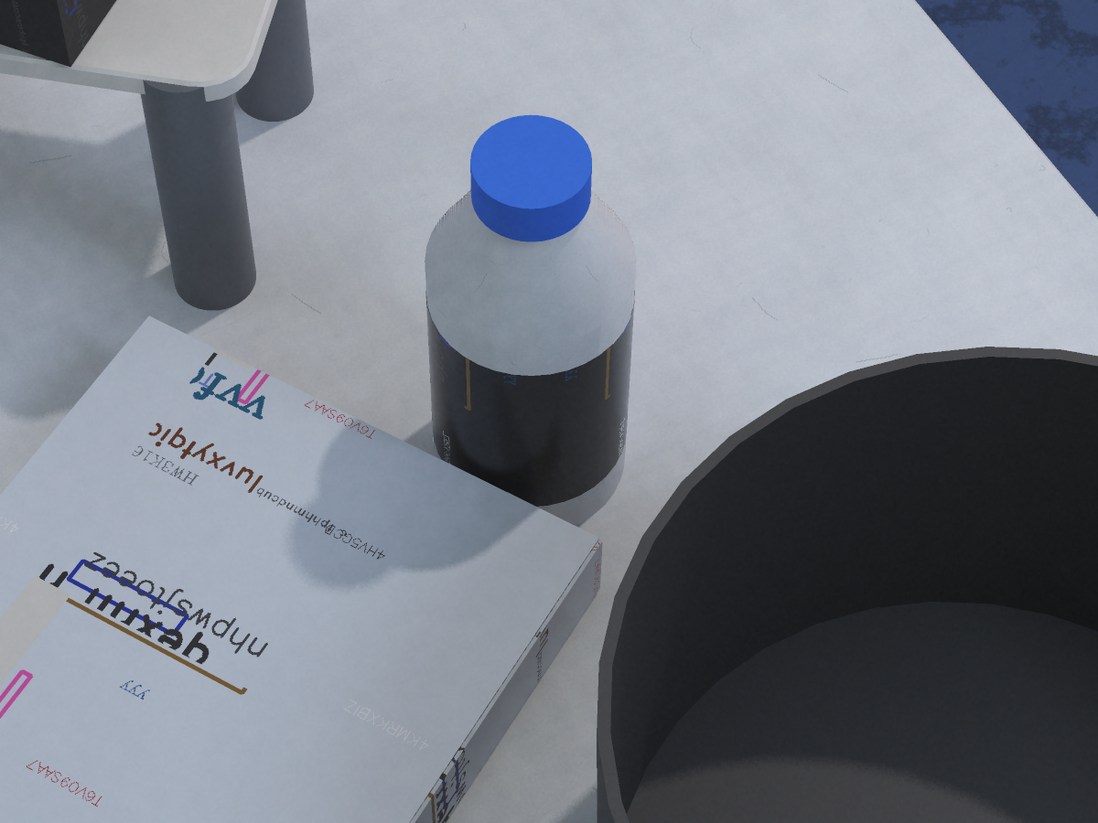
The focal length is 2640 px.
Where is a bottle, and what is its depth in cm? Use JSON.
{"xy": [532, 322], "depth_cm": 66.4}
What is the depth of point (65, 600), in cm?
69.7
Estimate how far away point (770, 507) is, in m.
0.656
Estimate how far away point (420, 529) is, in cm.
71.0
